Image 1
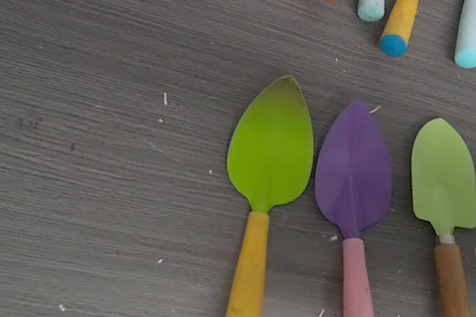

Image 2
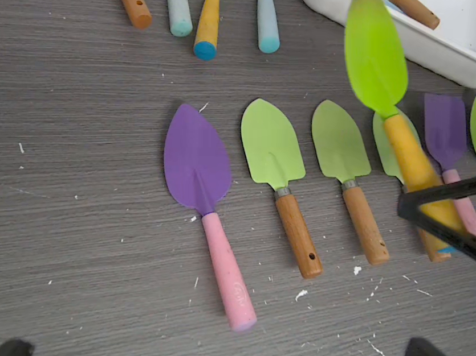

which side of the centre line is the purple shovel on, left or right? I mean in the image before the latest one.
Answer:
Right.
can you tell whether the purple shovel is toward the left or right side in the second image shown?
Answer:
Right.
